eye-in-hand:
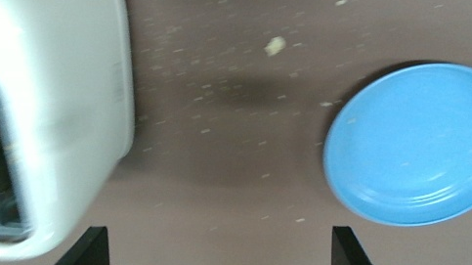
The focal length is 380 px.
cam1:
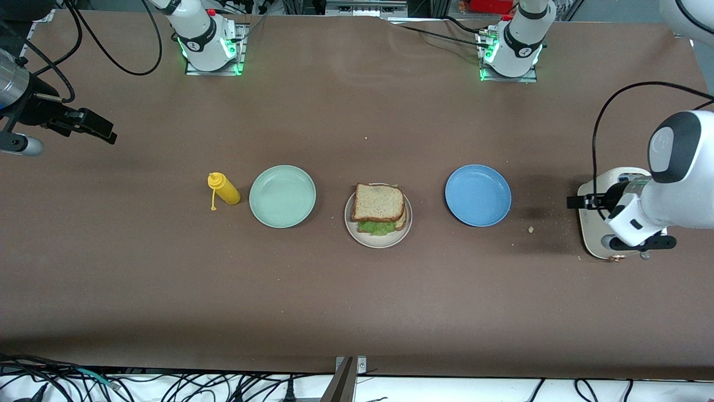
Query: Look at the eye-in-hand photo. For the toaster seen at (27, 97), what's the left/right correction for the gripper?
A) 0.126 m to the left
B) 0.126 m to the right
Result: A
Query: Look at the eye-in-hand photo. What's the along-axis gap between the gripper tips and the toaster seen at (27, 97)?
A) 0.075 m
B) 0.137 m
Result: A
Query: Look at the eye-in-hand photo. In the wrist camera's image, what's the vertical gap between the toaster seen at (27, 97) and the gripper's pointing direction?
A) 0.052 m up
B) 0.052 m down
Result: A
